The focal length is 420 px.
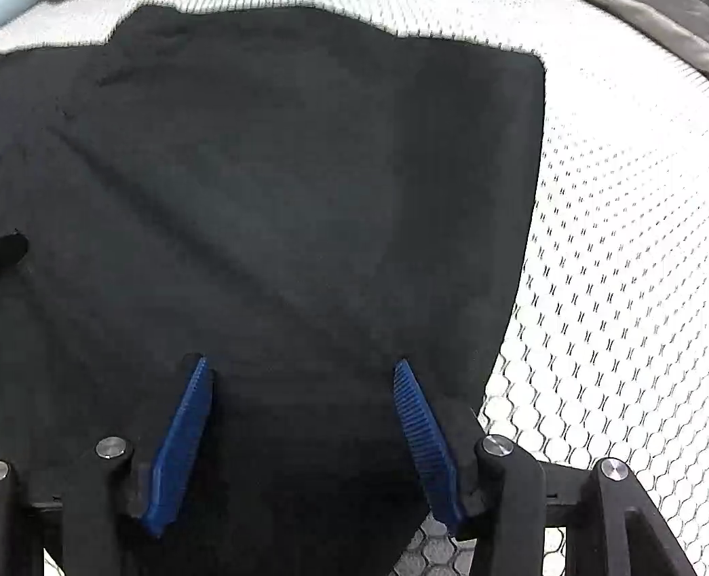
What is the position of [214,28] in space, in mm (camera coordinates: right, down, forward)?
(-83, -162, 210)

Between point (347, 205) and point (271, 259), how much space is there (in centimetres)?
3.9

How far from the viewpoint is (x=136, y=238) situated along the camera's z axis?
0.16m

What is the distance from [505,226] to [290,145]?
0.10 metres

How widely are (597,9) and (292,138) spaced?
1.435 feet

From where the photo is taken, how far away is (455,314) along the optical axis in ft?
0.47

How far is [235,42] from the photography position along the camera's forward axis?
20.7 cm

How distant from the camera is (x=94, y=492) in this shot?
55 millimetres

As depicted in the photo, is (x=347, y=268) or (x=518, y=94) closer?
(x=347, y=268)

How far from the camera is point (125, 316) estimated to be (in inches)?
5.52

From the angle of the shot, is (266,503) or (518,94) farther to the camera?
(518,94)

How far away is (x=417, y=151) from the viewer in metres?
0.18

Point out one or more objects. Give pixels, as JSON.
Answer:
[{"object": "mattress", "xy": [657, 272]}]

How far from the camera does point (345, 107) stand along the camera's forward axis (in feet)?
0.62

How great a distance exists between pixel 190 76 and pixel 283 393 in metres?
0.18

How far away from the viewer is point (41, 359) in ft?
0.42

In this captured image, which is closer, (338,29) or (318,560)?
(318,560)

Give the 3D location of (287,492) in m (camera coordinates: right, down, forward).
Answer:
(-0.019, 0.063, 0.116)
